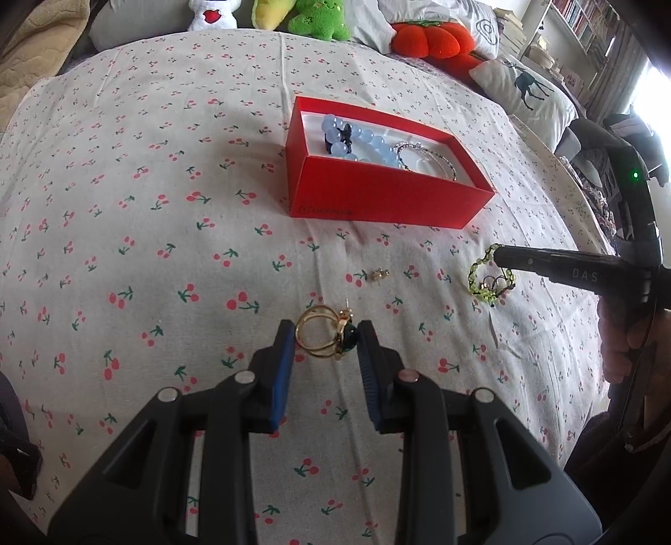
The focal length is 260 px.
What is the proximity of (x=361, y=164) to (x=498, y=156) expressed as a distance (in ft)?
1.391

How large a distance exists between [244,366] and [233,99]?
27.4 centimetres

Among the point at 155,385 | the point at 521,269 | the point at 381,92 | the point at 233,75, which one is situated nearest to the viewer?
the point at 155,385

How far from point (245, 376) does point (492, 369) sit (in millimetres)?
181

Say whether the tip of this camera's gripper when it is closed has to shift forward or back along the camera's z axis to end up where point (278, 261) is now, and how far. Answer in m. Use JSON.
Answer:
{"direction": "forward", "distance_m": 0.032}

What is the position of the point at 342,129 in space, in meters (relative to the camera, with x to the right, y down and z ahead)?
(0.014, -0.103, 0.179)

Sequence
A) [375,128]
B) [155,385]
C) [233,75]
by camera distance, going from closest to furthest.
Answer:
[155,385] < [375,128] < [233,75]

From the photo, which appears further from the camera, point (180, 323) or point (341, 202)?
point (341, 202)

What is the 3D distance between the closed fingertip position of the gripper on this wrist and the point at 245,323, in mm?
45

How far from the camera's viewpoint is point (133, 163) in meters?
0.167

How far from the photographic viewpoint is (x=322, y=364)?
138 mm

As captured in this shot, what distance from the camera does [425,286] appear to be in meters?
0.188

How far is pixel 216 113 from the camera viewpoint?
0.222 m

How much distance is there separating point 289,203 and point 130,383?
0.164 metres

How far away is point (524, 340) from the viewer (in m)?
0.178

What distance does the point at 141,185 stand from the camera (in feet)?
0.520

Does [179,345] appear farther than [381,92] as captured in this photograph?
No

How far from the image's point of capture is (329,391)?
0.425 ft

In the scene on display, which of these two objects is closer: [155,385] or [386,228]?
[155,385]

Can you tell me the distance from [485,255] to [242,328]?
216mm

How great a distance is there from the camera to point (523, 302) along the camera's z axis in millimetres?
208

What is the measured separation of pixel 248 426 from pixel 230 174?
0.588 ft

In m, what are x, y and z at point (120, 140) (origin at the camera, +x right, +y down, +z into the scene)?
(-0.209, -0.127, 0.180)

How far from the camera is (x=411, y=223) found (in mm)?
218

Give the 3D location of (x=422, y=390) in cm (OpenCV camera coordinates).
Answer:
(3.1, 4.0, 7.0)

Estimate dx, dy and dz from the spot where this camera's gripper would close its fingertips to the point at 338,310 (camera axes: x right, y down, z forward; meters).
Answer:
(0.009, -0.006, 0.028)

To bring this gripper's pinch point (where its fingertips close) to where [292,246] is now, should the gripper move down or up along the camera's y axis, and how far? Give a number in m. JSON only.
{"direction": "up", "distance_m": 0.046}
